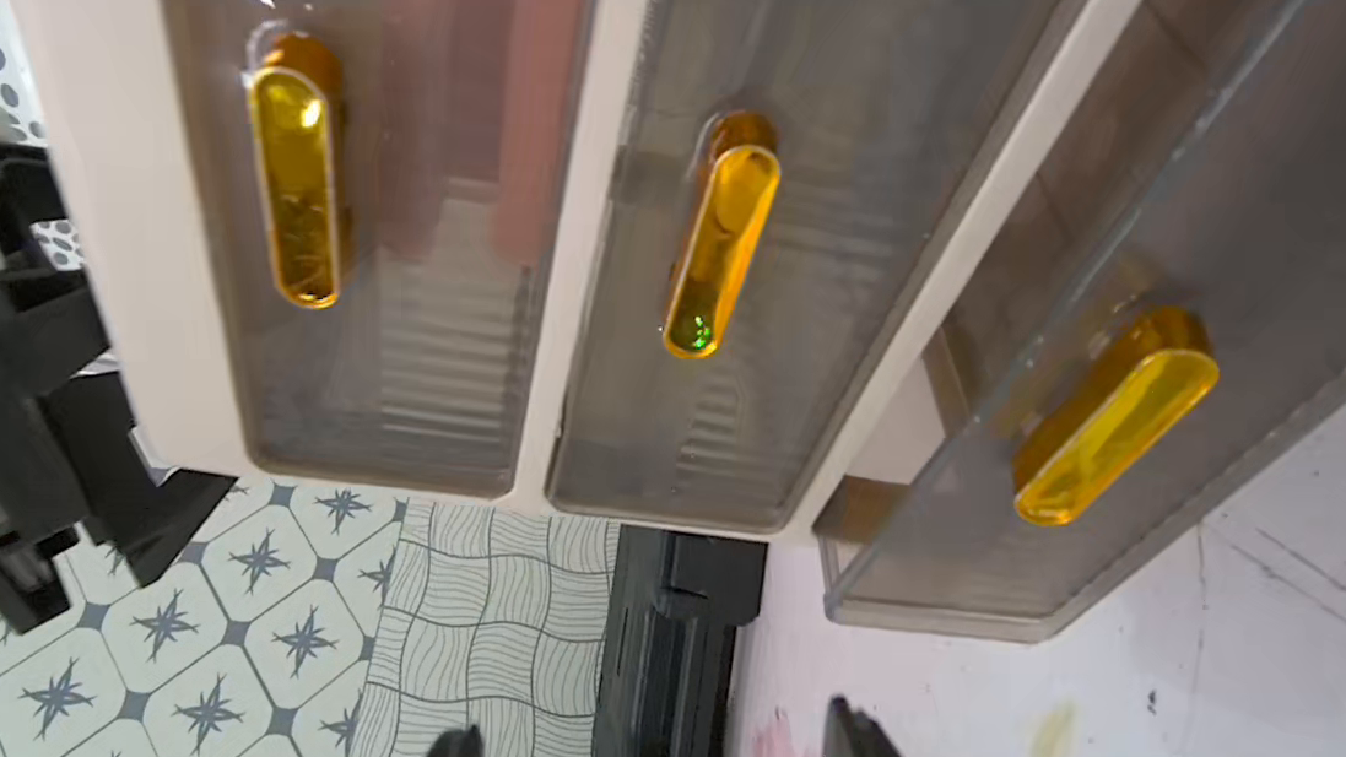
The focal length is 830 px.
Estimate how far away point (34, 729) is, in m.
0.615
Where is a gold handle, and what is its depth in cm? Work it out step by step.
Position in the image: (1151, 379)
Endpoints: (1017, 511), (1202, 326)
Span in pixels = √((1202 − 1017)² + (511 − 326)²) = 262 px
Physical span ≈ 4.7 cm
Distance from the camera = focal length × physical span ÷ span in pixels = 830 × 4.7 ÷ 262 = 14.9 cm
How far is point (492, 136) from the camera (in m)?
0.137
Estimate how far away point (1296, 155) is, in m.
0.117
